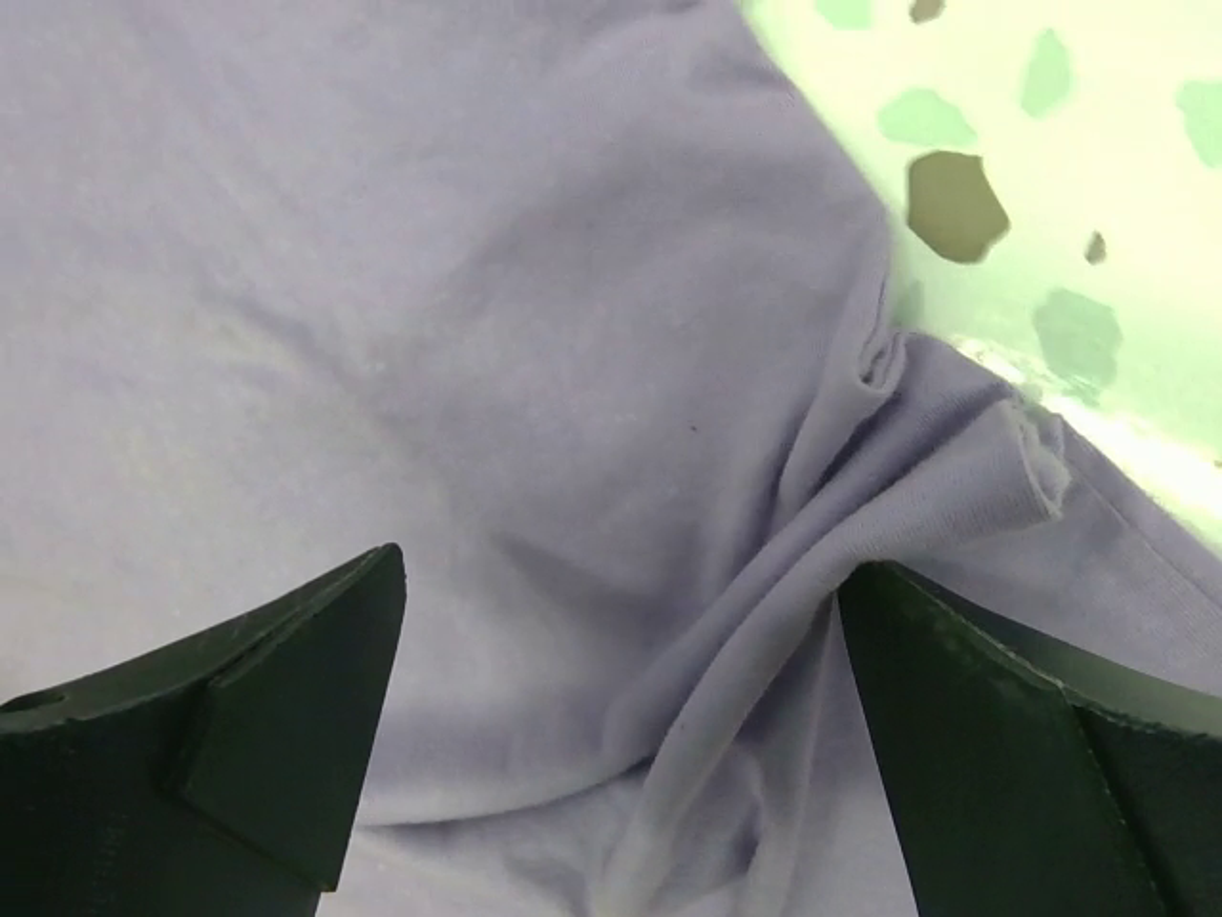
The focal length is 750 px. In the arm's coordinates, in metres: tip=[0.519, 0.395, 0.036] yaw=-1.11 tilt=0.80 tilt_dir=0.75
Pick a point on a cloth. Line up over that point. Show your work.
Cloth: pixel (499, 287)
Going straight down, the gripper lands at: (640, 543)
Error right in the image ≈ -0.032 m
Error up in the image ≈ 0.056 m
Image right, in the arm's axes = (cos(yaw), sin(yaw)) = (cos(-1.11), sin(-1.11)) = (0.445, -0.896)
Image up, in the arm's axes = (-sin(yaw), cos(yaw)) = (0.896, 0.445)
Move = error right × image right + error up × image up = -0.032 × (0.445, -0.896) + 0.056 × (0.896, 0.445) = (0.036, 0.054) m
Target = tip + move = (0.519, 0.395) + (0.036, 0.054) = (0.555, 0.449) m
Length of the move = √(0.036² + 0.054²) = 0.065 m
Lined up already (within 0.02 m)? 0.065 ≥ 0.02, so no
